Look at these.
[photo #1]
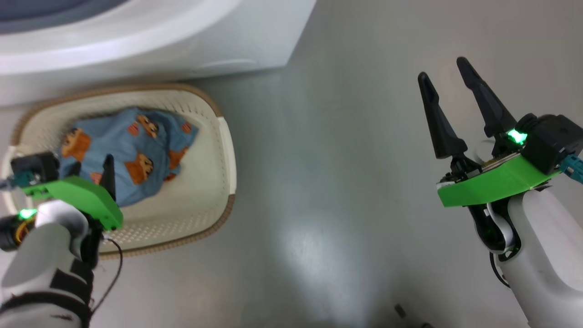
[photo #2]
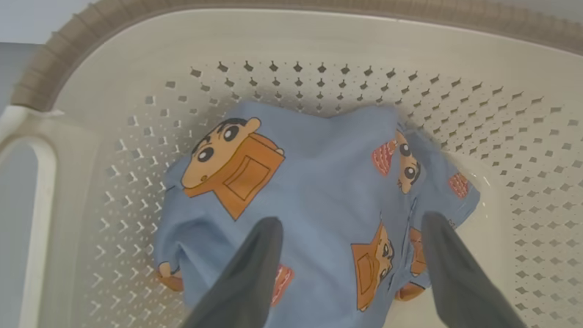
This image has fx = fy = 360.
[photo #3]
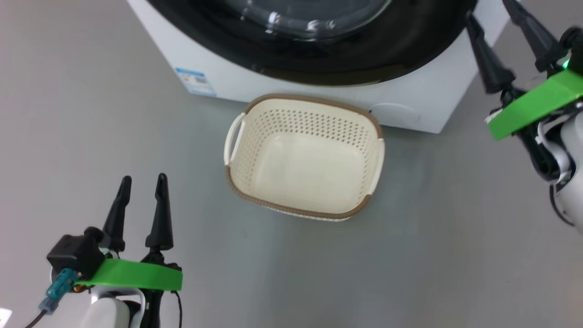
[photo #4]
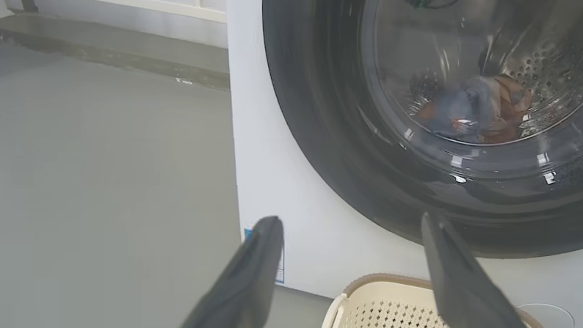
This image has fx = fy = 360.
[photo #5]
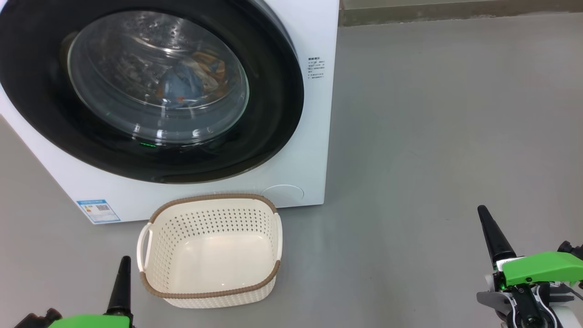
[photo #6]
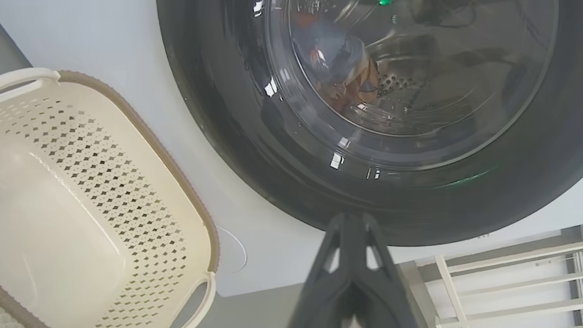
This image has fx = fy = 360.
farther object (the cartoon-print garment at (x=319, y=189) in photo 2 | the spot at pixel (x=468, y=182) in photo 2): The spot at pixel (x=468, y=182) in photo 2.
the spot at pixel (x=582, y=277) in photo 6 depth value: 147.5 cm.
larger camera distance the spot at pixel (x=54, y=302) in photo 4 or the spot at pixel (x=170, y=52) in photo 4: The spot at pixel (x=170, y=52) in photo 4.
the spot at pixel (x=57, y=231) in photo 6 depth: 50.7 cm.
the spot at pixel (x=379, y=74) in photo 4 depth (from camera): 41.7 cm.
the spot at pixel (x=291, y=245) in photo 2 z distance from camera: 20.4 cm.
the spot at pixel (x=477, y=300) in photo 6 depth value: 173.0 cm.
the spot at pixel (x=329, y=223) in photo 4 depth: 51.7 cm.
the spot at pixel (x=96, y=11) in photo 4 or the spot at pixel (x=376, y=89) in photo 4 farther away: The spot at pixel (x=96, y=11) in photo 4.
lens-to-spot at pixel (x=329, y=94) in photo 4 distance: 39.8 cm.
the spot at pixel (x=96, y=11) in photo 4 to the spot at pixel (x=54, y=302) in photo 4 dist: 131.6 cm.
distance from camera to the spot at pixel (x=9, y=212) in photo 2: 32.3 cm.
